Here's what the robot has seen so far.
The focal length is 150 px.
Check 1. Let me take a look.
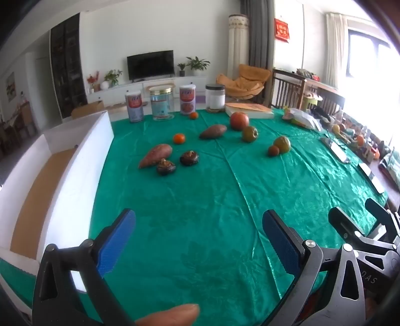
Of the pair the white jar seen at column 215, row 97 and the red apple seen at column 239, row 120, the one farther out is the white jar.
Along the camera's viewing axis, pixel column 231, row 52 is 222.1 cm out.
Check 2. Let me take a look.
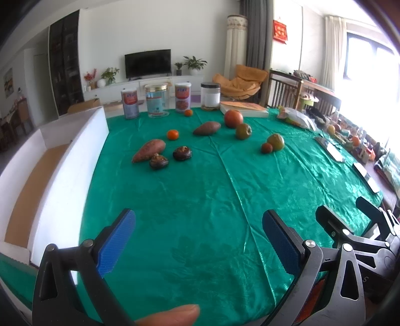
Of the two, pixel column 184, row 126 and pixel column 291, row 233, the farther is pixel column 184, row 126.
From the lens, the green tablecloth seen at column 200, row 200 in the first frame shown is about 27.8 cm away.
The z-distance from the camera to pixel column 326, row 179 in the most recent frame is 31.0 cm.
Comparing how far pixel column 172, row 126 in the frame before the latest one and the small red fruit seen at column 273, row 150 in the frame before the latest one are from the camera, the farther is pixel column 172, row 126 in the frame before the latest one.
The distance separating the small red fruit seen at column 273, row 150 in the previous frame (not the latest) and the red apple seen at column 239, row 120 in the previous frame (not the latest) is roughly 15.8 cm.
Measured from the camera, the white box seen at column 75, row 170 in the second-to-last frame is 20.9 cm away.
